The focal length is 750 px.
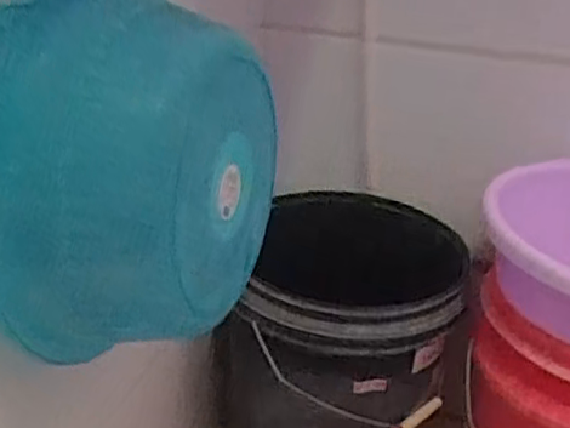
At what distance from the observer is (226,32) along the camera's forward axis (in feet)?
1.76

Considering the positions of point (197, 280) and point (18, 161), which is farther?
point (197, 280)

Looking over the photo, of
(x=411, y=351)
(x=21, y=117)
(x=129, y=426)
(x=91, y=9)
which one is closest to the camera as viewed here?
(x=21, y=117)

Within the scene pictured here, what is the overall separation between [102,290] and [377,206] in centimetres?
73.0

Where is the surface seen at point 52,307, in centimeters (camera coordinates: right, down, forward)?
(-15.6, 6.3, 50.8)

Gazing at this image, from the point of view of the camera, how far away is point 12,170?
0.45m

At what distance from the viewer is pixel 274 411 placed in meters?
0.91

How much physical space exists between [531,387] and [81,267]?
1.764ft

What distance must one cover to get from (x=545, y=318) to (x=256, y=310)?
0.33 meters

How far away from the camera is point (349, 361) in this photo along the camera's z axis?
876mm

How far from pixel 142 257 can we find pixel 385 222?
79.1cm

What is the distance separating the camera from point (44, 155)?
44.9 centimetres

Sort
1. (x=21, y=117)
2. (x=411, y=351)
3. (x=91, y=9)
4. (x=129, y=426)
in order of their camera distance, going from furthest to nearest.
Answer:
(x=129, y=426) > (x=411, y=351) > (x=91, y=9) > (x=21, y=117)

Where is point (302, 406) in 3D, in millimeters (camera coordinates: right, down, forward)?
(21, 233, 905)

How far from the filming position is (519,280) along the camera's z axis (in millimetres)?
768

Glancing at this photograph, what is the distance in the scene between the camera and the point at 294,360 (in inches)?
34.84

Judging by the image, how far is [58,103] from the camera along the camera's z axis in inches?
17.74

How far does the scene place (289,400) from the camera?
2.955 ft

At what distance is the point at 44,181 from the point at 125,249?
0.06 metres

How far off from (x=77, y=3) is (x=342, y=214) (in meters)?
0.79

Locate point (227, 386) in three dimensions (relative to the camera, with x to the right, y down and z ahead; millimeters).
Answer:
(-70, 209, 911)

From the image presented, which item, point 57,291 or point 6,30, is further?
point 57,291

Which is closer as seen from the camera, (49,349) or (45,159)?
(45,159)
